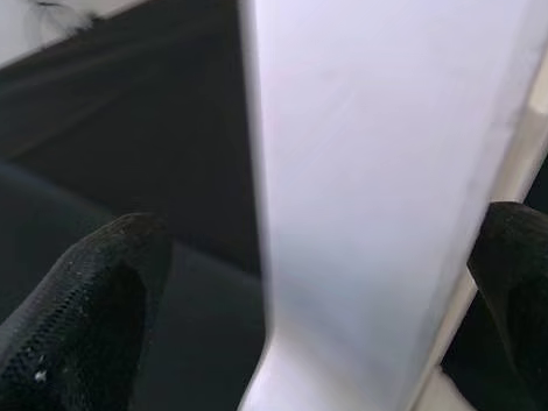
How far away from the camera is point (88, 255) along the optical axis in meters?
0.074

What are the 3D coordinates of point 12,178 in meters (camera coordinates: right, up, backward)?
(-0.191, 0.020, -0.349)

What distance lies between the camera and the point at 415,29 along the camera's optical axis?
60mm

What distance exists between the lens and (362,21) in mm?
62

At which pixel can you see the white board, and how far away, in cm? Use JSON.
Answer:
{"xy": [373, 156], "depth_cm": 7.2}

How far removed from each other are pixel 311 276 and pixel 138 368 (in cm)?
3.5

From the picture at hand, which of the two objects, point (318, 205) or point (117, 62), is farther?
point (117, 62)

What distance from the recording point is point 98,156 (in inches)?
14.18

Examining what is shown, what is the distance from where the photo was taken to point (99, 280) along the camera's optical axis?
71 mm

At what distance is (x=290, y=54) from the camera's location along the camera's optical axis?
7.1cm

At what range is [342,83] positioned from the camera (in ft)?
0.224

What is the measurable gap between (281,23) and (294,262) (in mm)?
47

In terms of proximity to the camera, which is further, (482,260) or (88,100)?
(88,100)

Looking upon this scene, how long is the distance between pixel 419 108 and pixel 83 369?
0.058 m

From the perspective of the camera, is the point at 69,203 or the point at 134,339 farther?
the point at 69,203

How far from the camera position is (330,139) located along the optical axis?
0.245 ft

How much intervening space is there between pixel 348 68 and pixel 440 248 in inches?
1.36

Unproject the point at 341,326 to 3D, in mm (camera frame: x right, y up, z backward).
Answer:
(14, -24, -99)
